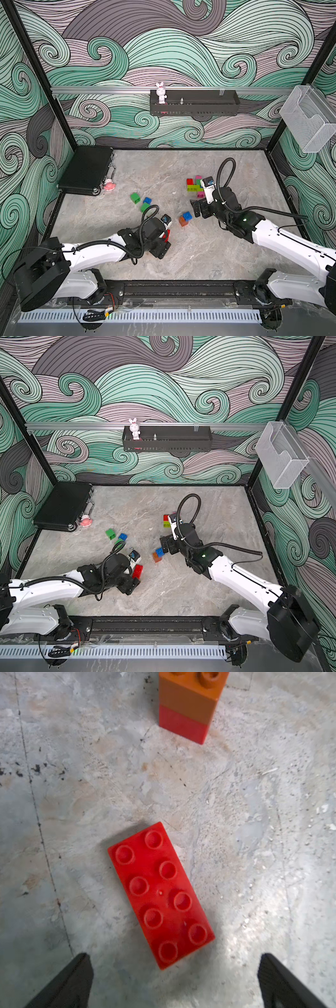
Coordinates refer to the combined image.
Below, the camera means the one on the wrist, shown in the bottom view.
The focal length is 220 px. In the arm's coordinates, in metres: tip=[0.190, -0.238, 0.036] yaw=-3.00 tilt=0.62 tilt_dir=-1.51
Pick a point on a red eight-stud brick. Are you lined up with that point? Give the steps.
Red eight-stud brick: pixel (161, 896)
Where the gripper would land, going straight down: (174, 950)
Error right in the picture ≈ -0.007 m
Error up in the picture ≈ 0.024 m
Picture right, in the arm's axes = (cos(yaw), sin(yaw)) = (cos(-3.00), sin(-3.00)) = (-0.990, -0.141)
Picture up, in the arm's axes = (-sin(yaw), cos(yaw)) = (0.141, -0.990)
Move = error right * picture right + error up * picture up = -0.007 * (-0.990, -0.141) + 0.024 * (0.141, -0.990) = (0.010, -0.023) m
Target = tip + move = (0.190, -0.238) + (0.010, -0.023) = (0.200, -0.261) m
Length of the move = sqrt(0.010^2 + (-0.023)^2) = 0.025 m
Lined up (within 0.02 m)? 0.025 >= 0.02, so no
